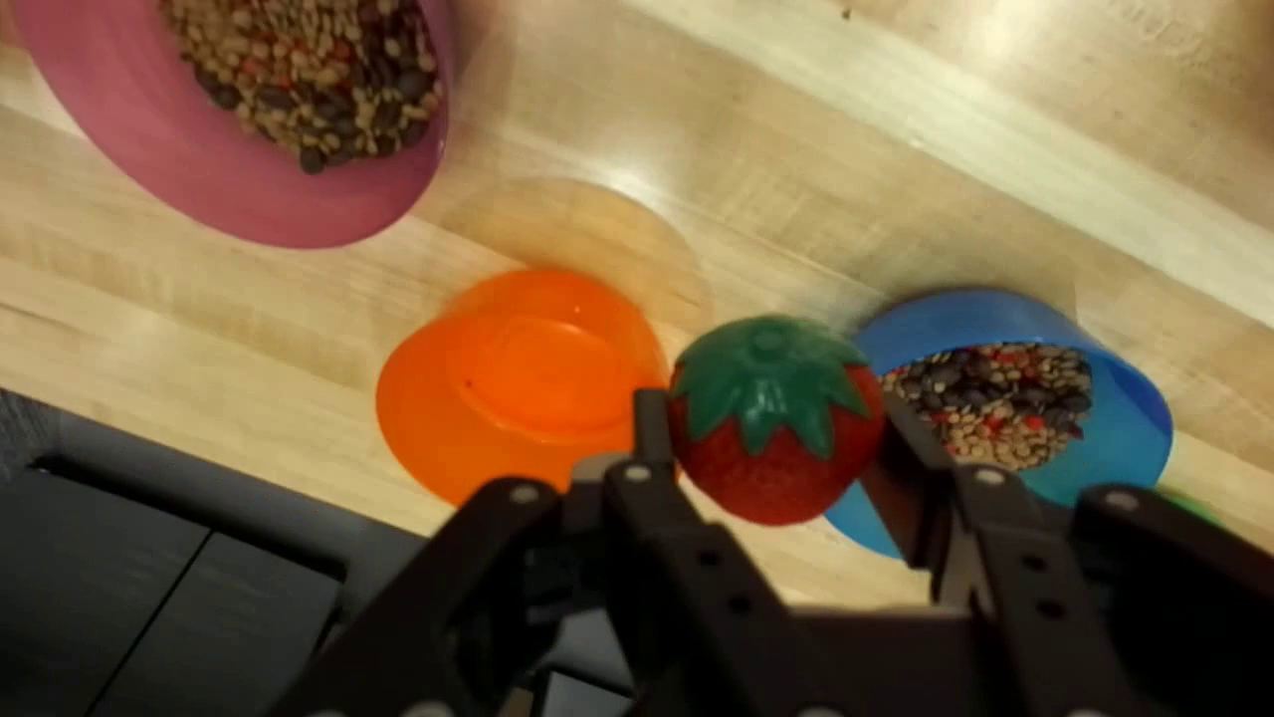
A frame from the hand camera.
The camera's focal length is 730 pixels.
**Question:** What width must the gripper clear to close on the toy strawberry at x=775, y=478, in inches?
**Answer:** 1.7 in

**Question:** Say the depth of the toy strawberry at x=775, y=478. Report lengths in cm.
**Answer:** 13.8 cm

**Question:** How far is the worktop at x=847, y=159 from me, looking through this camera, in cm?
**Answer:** 24.6 cm

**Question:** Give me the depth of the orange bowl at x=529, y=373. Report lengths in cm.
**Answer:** 32.1 cm

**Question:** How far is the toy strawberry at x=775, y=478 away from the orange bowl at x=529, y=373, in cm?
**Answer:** 19.8 cm

